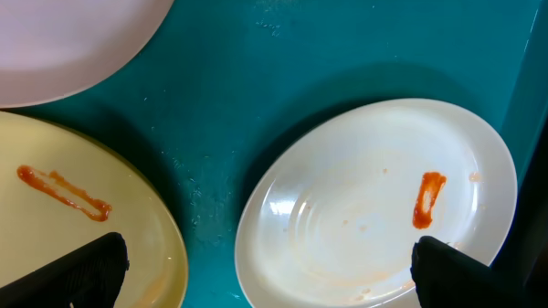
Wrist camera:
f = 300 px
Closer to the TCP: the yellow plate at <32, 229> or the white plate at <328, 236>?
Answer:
The white plate
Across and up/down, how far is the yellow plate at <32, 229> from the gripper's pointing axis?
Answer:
13.7 cm to the left / 4.7 cm down
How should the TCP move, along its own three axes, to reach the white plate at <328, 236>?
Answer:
4.1 cm to the right / 7.3 cm down / 8.4 cm forward
